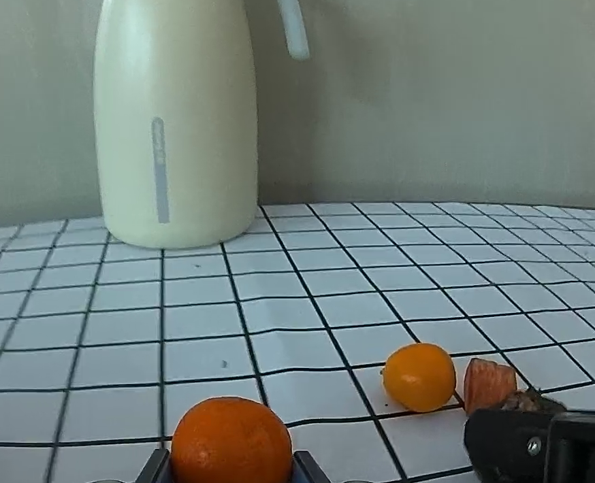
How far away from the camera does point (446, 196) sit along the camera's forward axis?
57.7 centimetres

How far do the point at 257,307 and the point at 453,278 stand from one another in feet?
0.497

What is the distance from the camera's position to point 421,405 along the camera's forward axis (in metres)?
0.211

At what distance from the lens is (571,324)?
0.310m

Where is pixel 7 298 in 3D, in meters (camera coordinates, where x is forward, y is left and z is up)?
(0.306, 0.197, -0.033)

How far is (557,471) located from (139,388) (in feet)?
0.624

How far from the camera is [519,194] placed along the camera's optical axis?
59.9 cm

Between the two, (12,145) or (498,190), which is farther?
(498,190)

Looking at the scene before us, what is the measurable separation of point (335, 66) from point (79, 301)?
0.348 m

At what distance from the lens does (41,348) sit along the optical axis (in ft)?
0.826

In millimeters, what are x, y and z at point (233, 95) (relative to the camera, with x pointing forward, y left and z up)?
(374, 46, 112)

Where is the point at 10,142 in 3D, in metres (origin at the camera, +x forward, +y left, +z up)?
(0.449, 0.282, 0.112)

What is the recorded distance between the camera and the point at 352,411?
0.720 feet

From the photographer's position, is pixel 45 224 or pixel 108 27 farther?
pixel 45 224

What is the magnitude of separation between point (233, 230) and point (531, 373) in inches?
9.83

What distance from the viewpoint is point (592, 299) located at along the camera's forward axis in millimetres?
347

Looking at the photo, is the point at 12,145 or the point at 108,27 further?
the point at 12,145

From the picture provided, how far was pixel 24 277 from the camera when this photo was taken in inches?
13.24

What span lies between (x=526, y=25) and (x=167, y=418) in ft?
1.904

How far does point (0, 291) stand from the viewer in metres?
0.313

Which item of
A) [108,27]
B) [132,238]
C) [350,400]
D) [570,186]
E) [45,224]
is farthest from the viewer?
[570,186]

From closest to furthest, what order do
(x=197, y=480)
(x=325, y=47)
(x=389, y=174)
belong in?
1. (x=197, y=480)
2. (x=325, y=47)
3. (x=389, y=174)

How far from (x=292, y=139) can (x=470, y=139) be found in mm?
210
